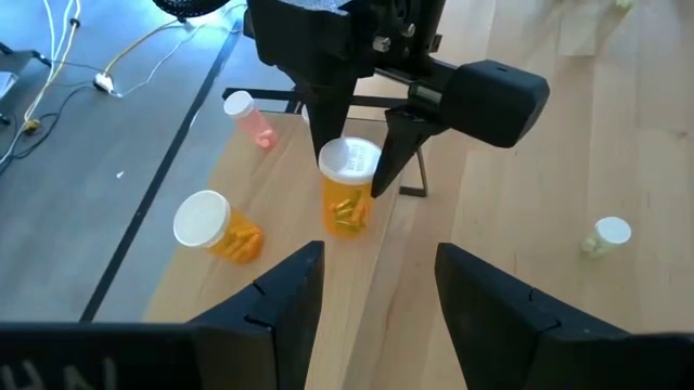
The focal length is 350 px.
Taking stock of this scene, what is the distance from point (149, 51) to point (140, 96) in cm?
37.4

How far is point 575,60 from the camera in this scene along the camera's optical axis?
1.624 feet

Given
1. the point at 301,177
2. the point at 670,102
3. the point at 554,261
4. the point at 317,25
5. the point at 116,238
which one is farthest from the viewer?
the point at 116,238

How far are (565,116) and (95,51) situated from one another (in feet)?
8.925

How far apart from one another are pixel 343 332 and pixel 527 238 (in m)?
0.255

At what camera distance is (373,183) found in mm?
250

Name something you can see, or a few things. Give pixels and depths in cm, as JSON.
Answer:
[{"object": "orange bottle", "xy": [347, 195], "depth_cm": 26.2}]

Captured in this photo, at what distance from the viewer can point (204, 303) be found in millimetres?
314

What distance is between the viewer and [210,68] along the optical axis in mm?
1888

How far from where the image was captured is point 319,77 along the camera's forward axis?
6.68 inches

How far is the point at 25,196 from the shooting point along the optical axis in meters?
1.804

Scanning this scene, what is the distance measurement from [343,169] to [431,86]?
84mm

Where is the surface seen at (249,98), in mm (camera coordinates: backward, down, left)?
(-322, -92, 92)

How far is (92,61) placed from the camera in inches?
85.40

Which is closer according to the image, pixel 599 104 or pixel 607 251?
pixel 607 251

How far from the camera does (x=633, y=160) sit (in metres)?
0.412

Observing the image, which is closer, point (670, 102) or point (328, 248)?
point (328, 248)

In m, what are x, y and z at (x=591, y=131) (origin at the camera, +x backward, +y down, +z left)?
(-0.442, -0.085, -0.307)
